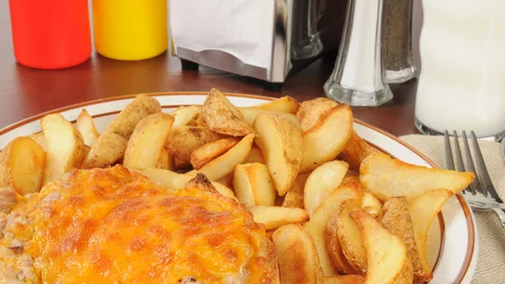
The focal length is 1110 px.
Q: How about the metal fork, does it exceed 5 cm across? (Y/N)
A: N
Q: Guess how far the sandwich crust is from the lens. I need it in centimetres. Number only.
A: 49.7
